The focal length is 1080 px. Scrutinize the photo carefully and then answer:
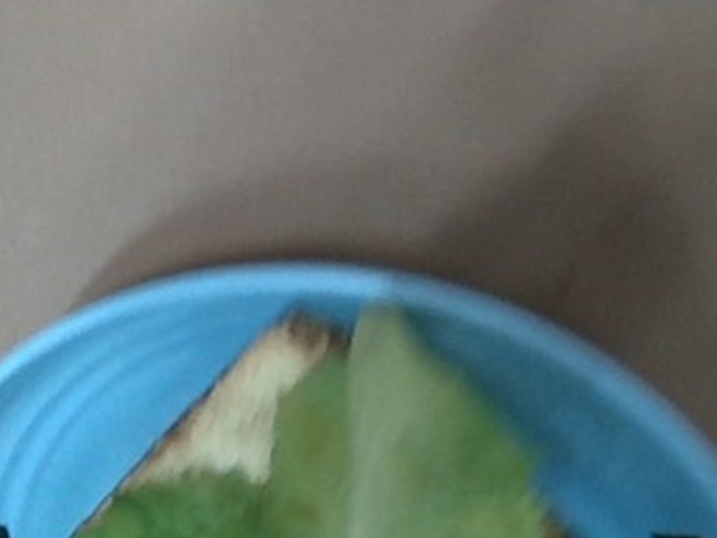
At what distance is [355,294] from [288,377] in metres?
0.02

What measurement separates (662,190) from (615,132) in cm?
1.6

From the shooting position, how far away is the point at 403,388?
0.22 meters

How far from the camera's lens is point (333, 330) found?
22.3 cm

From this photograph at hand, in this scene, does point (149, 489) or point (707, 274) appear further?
point (149, 489)

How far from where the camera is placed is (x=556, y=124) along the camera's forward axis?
0.21 meters

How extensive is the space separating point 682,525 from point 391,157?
0.10 metres

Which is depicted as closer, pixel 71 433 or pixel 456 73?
pixel 456 73

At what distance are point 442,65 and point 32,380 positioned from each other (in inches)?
4.30

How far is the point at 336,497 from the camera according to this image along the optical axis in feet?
0.76

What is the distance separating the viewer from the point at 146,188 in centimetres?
23.5

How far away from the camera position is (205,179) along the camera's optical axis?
23.2cm

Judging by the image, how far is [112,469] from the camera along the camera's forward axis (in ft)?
0.81

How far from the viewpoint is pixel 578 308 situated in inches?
9.00

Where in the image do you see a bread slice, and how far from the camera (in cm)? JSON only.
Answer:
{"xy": [244, 413], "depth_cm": 23.3}

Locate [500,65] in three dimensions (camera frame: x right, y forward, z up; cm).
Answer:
(2.8, 21.1, 4.1)

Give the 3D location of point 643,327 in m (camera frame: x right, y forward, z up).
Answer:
(0.060, 0.228, -0.012)
